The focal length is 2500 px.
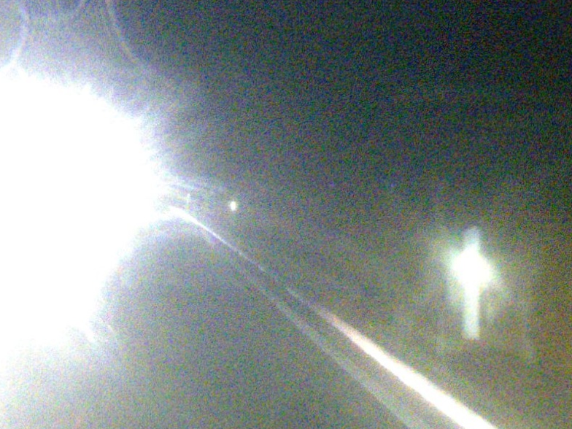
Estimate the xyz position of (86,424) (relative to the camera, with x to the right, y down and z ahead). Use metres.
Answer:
(-1.23, 1.28, 15.35)

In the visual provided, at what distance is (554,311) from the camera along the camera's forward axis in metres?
21.7

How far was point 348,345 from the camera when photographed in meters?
23.2

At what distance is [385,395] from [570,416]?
3.23 m

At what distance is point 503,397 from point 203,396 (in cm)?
241

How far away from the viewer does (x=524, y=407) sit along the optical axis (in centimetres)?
1549

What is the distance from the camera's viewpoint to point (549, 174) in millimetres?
33813

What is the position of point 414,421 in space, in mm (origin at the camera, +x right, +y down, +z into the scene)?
(821, 1317, 16062)

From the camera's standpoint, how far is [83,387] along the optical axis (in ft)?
58.5

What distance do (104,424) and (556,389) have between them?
124 inches

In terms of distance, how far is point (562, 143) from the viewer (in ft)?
124

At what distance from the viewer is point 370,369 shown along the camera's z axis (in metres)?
20.3

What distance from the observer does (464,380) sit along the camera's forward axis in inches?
695

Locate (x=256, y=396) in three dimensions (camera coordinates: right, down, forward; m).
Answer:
(-0.20, 1.23, 17.05)

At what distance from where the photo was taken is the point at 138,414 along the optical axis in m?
16.0
